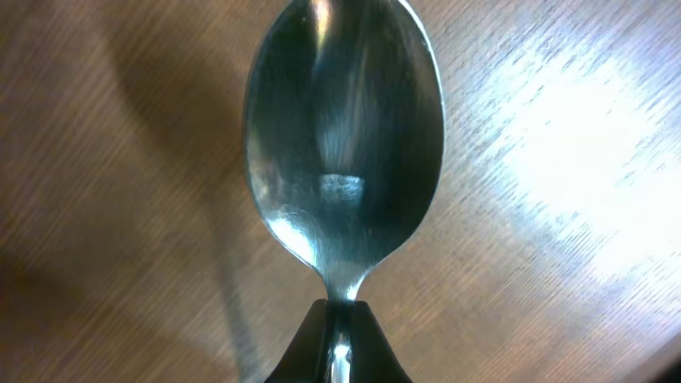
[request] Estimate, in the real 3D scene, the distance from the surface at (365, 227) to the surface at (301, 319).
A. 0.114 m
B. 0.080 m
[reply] B. 0.080 m
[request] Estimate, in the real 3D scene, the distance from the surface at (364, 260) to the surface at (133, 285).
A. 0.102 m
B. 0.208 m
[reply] A. 0.102 m
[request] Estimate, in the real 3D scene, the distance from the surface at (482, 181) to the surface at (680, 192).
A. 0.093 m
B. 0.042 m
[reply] A. 0.093 m
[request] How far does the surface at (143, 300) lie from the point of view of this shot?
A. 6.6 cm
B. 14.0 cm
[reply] B. 14.0 cm
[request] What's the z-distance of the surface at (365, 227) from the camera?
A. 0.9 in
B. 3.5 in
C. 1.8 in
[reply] B. 3.5 in
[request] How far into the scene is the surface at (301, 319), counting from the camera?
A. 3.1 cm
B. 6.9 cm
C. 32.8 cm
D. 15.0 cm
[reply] D. 15.0 cm
